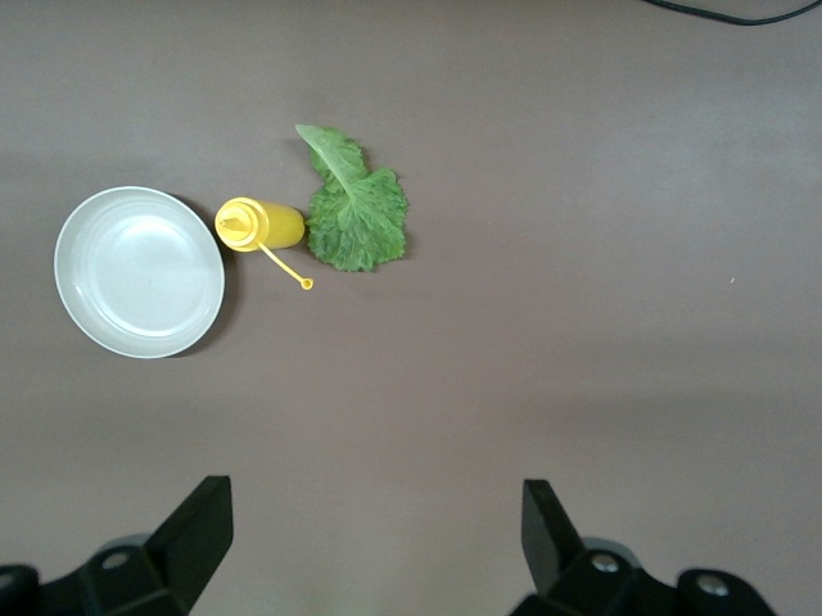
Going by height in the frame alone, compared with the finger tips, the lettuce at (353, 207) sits higher.
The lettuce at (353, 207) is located 42.7 cm from the end effector's fingertips.
